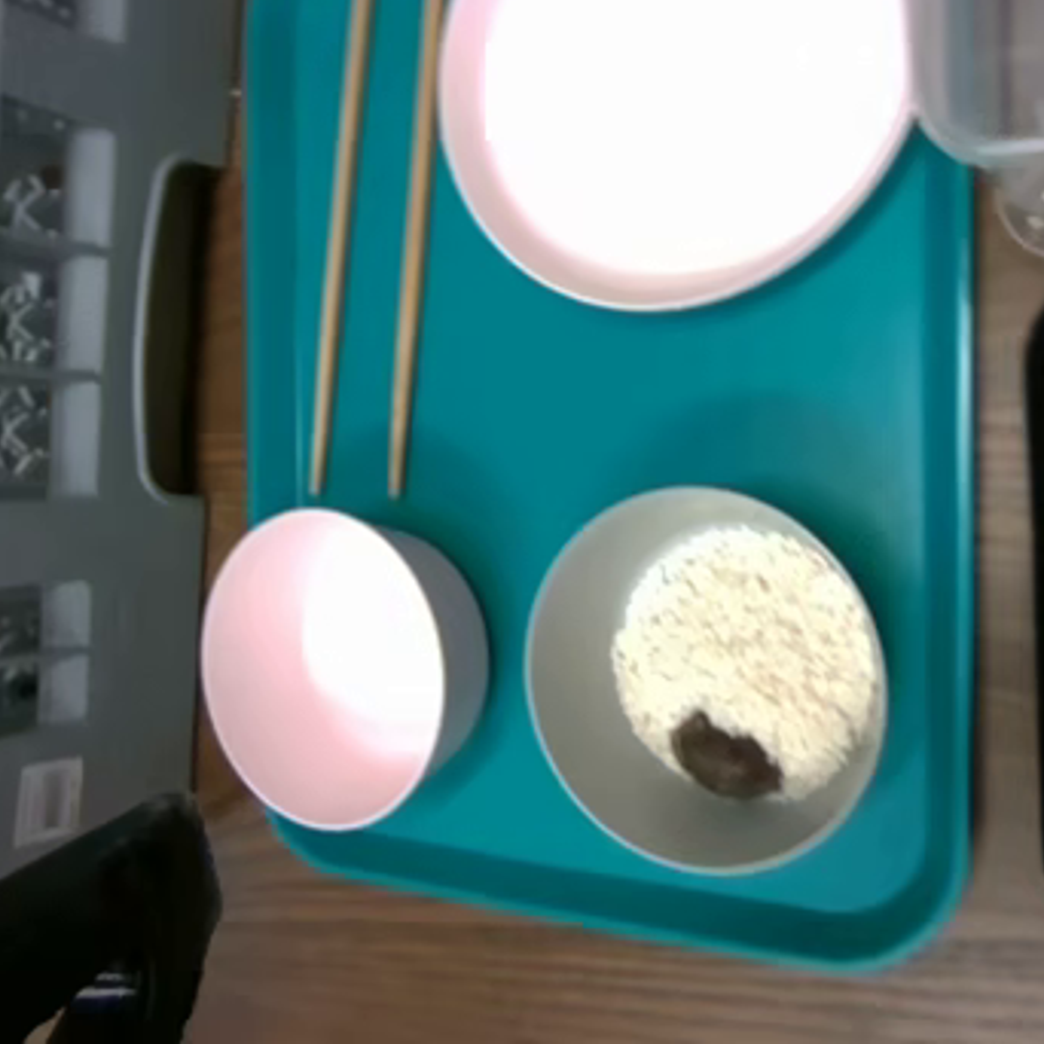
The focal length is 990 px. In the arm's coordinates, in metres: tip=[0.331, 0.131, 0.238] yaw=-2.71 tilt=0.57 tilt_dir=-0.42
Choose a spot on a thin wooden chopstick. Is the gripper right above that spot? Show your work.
Thin wooden chopstick: at (337, 248)
Spot straight below the gripper: (963, 601)
Offset right in the image ≈ -0.258 m
Offset up in the image ≈ 0.133 m
Image right, in the arm's axes = (cos(yaw), sin(yaw)) = (cos(-2.71), sin(-2.71)) = (-0.908, -0.418)
Image up, in the arm's axes = (-sin(yaw), cos(yaw)) = (0.418, -0.908)
Move = offset right × image right + offset up × image up = -0.258 × (-0.908, -0.418) + 0.133 × (0.418, -0.908) = (0.290, -0.013) m
Target = tip + move = (0.331, 0.131) + (0.290, -0.013) = (0.621, 0.118) m
Length of the move = √(0.290² + (-0.013)²) = 0.290 m
Lined up (within 0.02 m)? 0.290 ≥ 0.02, so no
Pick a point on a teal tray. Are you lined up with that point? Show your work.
Teal tray: at (786, 398)
Spot straight below the gripper: (963, 601)
Offset right in the image ≈ -0.062 m
Offset up in the image ≈ 0.065 m
Image right, in the arm's axes = (cos(yaw), sin(yaw)) = (cos(-2.71), sin(-2.71)) = (-0.908, -0.418)
Image up, in the arm's axes = (-sin(yaw), cos(yaw)) = (0.418, -0.908)
Move = offset right × image right + offset up × image up = -0.062 × (-0.908, -0.418) + 0.065 × (0.418, -0.908) = (0.083, -0.033) m
Target = tip + move = (0.331, 0.131) + (0.083, -0.033) = (0.414, 0.098) m
Length of the move = √(0.083² + (-0.033)²) = 0.089 m
Lined up (within 0.02 m)? 0.089 ≥ 0.02, so no
